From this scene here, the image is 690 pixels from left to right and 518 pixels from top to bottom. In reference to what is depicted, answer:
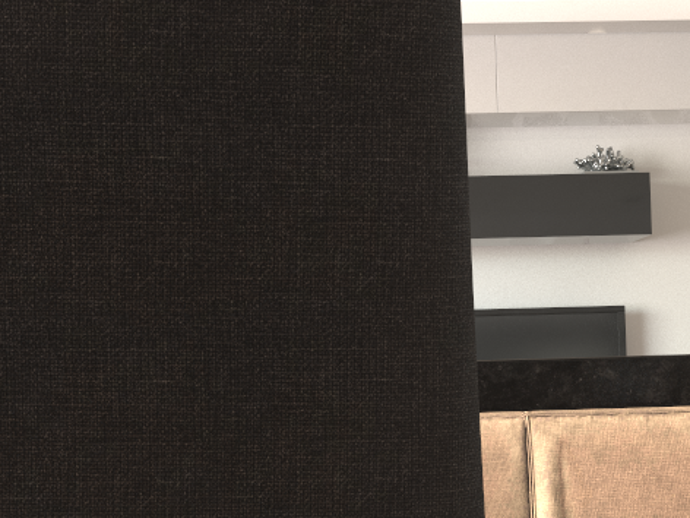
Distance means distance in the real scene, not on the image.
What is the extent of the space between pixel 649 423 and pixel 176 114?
2.70m

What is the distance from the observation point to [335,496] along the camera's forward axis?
0.56m

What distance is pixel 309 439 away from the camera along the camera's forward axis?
0.56m

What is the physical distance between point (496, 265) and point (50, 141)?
6499 millimetres

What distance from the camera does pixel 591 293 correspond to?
698 centimetres

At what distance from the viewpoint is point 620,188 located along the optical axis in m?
6.66

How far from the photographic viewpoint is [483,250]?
6.98m

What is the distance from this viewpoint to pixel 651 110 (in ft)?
22.0

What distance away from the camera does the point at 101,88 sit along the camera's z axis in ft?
1.78

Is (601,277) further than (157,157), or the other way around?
(601,277)

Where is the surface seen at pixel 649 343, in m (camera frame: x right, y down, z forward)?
(1.65, 0.46, 6.98)

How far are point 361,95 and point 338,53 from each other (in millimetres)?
20

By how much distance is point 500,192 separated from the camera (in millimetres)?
6620

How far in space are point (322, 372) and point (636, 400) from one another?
0.49 metres

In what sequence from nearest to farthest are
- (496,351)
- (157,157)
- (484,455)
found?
(157,157) → (484,455) → (496,351)

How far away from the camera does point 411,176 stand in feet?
1.84

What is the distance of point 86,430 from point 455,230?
18 cm

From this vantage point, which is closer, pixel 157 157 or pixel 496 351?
pixel 157 157

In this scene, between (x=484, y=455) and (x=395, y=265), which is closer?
(x=395, y=265)

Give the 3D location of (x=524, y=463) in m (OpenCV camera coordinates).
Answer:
(0.43, 0.50, 3.10)

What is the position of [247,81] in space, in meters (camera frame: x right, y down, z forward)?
(-0.04, -0.07, 0.55)

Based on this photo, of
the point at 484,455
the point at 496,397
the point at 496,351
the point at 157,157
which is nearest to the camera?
the point at 157,157

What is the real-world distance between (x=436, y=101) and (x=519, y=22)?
6.09 metres
